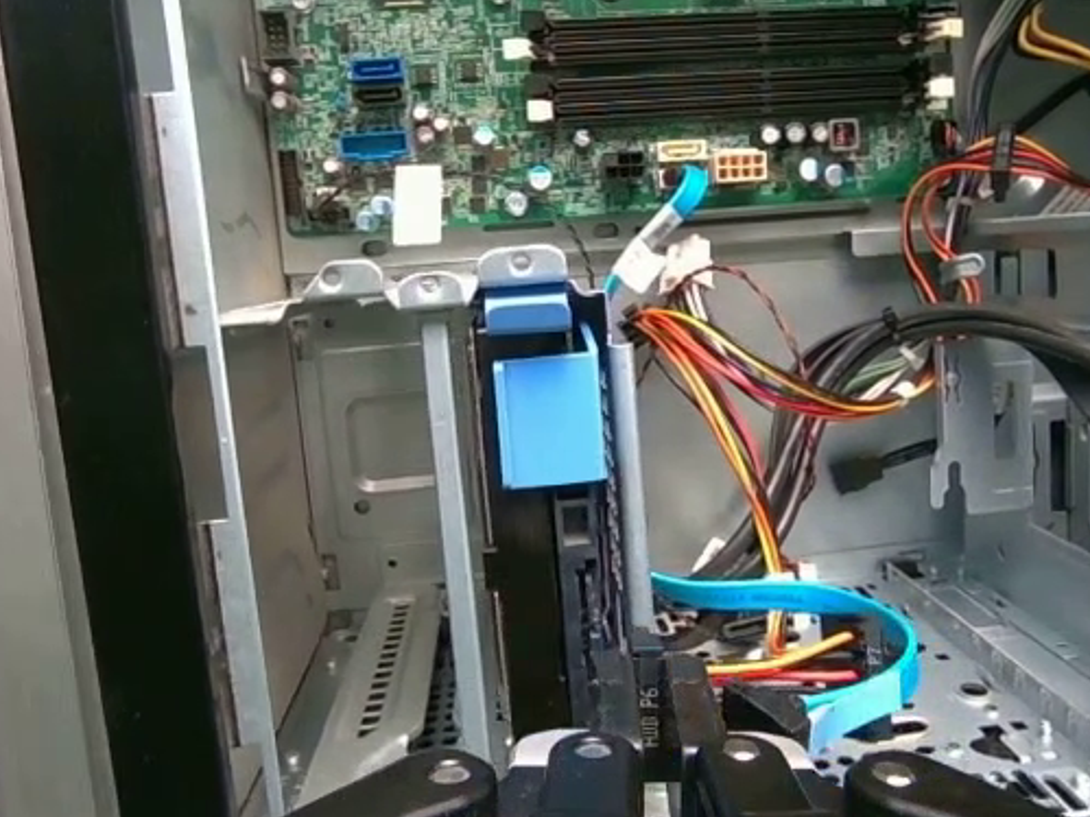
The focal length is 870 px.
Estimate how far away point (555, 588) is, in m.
0.18
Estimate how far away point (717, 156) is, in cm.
29.8
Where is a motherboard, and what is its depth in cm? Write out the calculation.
Location: (534, 18)
Endpoints: (263, 29), (938, 29)
Size in the image = 938 − 263 = 675 px
Real size ≈ 22.9 cm
Depth = focal length × real size ÷ size in the image = 870 × 22.9 ÷ 675 = 29.5 cm
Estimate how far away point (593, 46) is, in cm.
29.4
